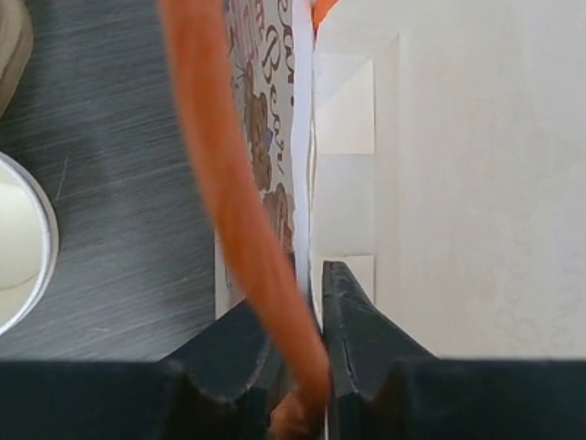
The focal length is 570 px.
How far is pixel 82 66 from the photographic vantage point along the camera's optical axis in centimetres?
35.5

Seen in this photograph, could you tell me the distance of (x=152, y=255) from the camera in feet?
1.210

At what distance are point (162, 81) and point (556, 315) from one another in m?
0.275

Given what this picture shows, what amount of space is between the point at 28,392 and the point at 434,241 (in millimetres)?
326

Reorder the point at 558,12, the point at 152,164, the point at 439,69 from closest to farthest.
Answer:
the point at 558,12, the point at 439,69, the point at 152,164

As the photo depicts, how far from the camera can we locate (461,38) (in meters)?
0.326

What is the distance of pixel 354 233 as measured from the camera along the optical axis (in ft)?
1.189

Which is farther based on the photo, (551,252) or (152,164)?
(152,164)

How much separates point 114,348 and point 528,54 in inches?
11.88

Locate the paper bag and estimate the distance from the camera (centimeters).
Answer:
(537, 146), 31.4 centimeters

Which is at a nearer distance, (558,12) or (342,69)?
(558,12)

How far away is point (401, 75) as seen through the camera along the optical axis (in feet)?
1.142

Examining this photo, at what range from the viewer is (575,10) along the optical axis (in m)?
0.290

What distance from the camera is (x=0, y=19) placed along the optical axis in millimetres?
301

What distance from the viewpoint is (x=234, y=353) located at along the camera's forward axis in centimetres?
8.5

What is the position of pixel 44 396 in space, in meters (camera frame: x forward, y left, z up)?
(0.034, 0.014, -0.010)

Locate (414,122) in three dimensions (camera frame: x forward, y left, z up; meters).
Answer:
(0.348, -0.075, 0.060)

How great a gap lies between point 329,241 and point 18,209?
0.182 meters
